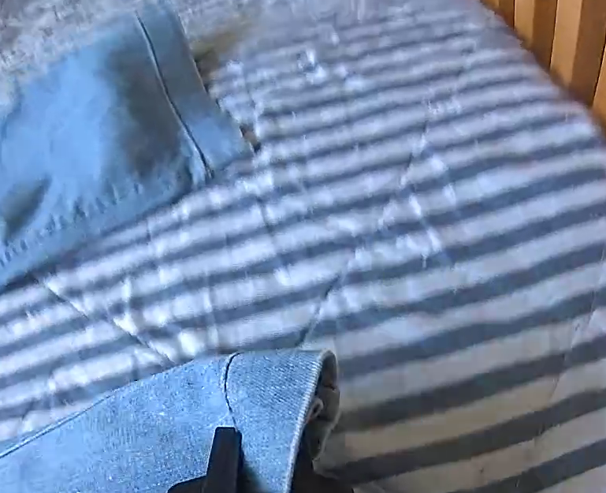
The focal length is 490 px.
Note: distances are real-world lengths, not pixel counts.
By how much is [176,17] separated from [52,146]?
13.5 cm

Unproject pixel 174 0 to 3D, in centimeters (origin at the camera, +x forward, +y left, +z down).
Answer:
(44.9, 12.6, -26.1)

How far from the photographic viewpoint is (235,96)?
32.0 cm

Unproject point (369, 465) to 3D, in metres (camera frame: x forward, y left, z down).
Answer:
(0.170, -0.027, 0.082)

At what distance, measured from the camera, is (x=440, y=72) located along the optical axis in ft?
0.968

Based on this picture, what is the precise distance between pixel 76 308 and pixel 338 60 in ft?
0.766

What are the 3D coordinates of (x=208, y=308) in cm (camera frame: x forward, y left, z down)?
(22.7, 4.5, 2.9)

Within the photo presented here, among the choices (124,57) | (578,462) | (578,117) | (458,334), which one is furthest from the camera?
(124,57)

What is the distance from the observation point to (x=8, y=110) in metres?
0.333

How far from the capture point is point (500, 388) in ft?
0.581

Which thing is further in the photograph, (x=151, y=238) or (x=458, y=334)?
(x=151, y=238)

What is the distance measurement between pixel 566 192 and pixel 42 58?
51.2 cm

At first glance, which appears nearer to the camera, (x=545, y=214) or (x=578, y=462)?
(x=578, y=462)

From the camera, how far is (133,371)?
0.214 metres

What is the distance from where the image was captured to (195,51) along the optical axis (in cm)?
37.2

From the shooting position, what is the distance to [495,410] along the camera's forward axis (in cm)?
17.2

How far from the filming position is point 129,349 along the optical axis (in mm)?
222

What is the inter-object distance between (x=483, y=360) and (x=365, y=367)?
4.9 cm

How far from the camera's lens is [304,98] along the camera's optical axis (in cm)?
30.2

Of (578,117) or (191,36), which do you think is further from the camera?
(191,36)

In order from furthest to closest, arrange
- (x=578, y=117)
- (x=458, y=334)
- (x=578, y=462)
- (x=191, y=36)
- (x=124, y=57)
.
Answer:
(x=191, y=36)
(x=124, y=57)
(x=578, y=117)
(x=458, y=334)
(x=578, y=462)

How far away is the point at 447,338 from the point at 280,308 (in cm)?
7.5

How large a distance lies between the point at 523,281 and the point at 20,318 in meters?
0.270
